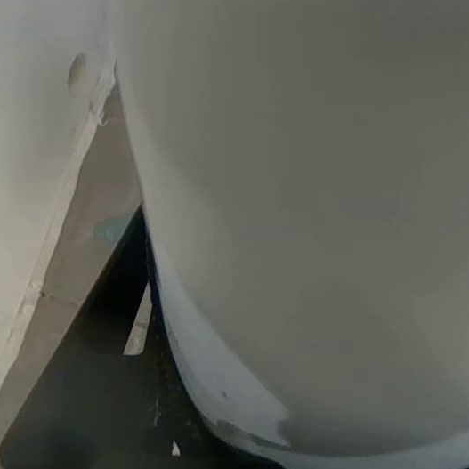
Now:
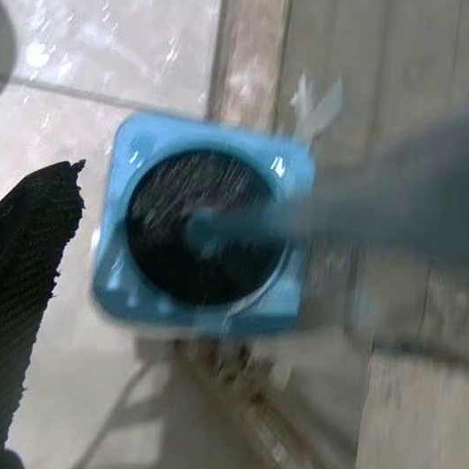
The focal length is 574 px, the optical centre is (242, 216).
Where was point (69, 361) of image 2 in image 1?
out of view
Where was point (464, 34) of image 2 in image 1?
out of view
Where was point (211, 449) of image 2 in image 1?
out of view
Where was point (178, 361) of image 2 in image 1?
out of view
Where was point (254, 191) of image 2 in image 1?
out of view
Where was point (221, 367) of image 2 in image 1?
out of view
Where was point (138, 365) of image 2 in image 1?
out of view
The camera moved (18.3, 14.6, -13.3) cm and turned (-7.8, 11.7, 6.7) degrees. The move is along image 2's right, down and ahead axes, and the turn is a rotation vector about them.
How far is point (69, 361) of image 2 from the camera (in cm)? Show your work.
Same point in image 1: out of view, so can't triangulate
Estimated depth ≈ 41.5 cm
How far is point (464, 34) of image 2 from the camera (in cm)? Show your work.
Same point in image 1: out of view, so can't triangulate
Estimated depth ≈ 47.5 cm
